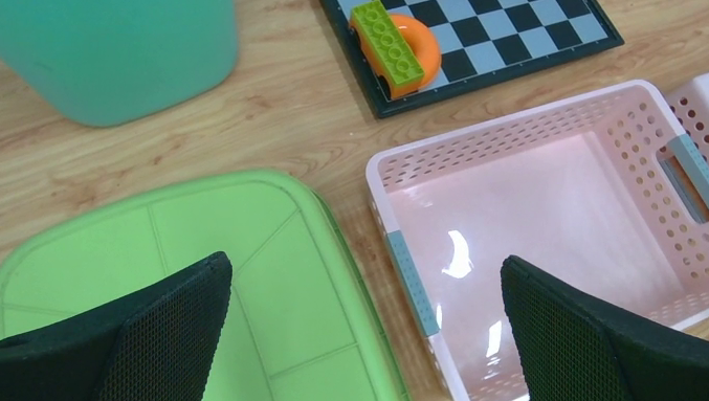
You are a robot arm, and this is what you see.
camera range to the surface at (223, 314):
147 millimeters.
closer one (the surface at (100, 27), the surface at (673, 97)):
The surface at (100, 27).
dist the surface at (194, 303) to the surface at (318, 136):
346 millimeters.
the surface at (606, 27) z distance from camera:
520 millimeters.
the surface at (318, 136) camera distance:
454 millimeters.
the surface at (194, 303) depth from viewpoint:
120 millimeters.
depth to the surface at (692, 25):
566 millimeters.
